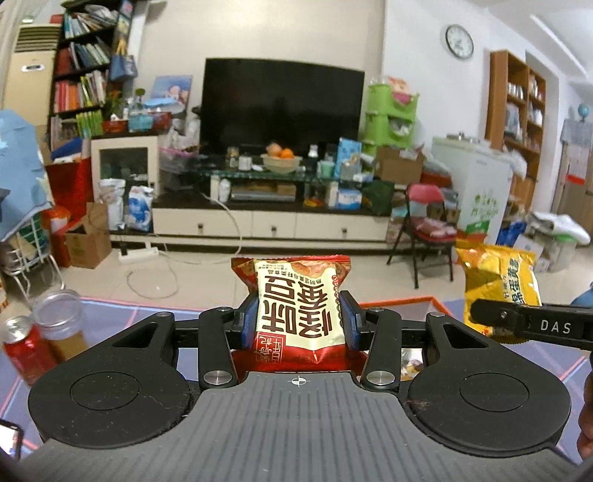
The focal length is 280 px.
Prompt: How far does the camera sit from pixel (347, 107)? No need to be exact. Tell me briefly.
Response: Roughly 5 feet from the viewpoint.

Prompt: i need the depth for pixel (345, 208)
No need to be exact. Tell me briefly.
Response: Estimated at 5 feet.

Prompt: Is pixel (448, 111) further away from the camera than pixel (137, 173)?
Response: Yes

